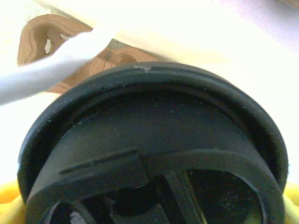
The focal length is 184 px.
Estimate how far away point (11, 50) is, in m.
0.30
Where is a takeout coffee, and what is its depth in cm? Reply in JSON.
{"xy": [149, 140], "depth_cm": 5.4}
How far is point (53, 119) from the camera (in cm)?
6.9
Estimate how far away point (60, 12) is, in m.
0.29
